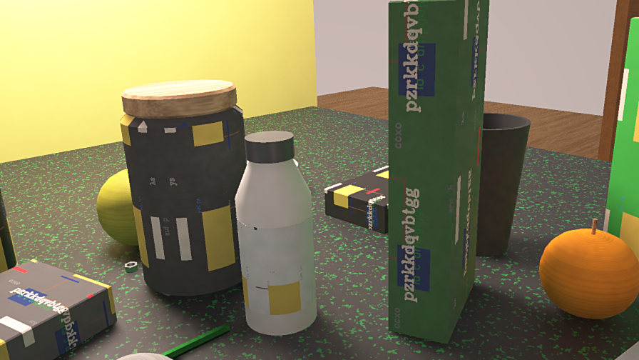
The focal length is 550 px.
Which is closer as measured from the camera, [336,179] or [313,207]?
[313,207]

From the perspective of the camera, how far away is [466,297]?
379 millimetres

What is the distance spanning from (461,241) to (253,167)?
0.450 feet

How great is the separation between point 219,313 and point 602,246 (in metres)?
0.25

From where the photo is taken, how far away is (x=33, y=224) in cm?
55.1

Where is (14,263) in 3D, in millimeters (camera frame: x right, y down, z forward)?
(-238, 65, 426)

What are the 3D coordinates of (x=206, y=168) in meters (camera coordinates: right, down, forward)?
(-0.076, -0.008, 0.367)

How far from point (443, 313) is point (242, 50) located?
767 millimetres

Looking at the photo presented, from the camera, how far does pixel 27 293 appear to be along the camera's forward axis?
1.171 feet

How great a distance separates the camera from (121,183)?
462 mm

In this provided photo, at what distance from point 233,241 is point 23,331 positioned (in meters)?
0.14

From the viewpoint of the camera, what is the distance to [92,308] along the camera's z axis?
35.3cm

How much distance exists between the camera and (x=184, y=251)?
379mm

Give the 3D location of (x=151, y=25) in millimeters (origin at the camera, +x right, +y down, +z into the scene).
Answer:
(-271, -249, 879)

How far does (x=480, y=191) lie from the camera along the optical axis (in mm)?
422

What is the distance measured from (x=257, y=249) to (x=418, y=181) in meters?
0.11

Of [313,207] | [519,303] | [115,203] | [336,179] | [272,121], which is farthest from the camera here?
[272,121]

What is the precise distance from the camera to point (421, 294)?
0.33 metres

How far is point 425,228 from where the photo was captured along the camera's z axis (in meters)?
0.32

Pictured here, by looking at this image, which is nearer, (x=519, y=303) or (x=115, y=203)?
(x=519, y=303)

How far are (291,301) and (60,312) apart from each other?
141mm

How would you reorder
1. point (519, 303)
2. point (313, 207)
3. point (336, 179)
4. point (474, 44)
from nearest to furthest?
point (474, 44)
point (519, 303)
point (313, 207)
point (336, 179)

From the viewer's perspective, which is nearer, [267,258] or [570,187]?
[267,258]
